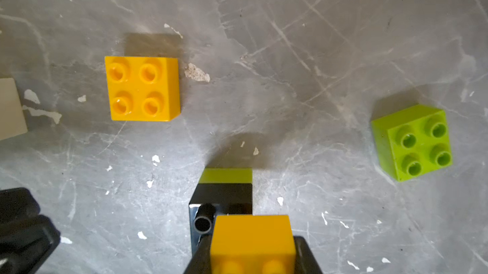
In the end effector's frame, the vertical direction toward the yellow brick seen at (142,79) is up.
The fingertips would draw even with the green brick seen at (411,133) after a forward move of 4.4 centimetres.
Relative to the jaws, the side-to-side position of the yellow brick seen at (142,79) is 5.5 centimetres left.
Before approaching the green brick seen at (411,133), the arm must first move 8.5 centimetres right and 2.7 centimetres up.
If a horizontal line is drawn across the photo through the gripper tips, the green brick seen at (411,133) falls above it.
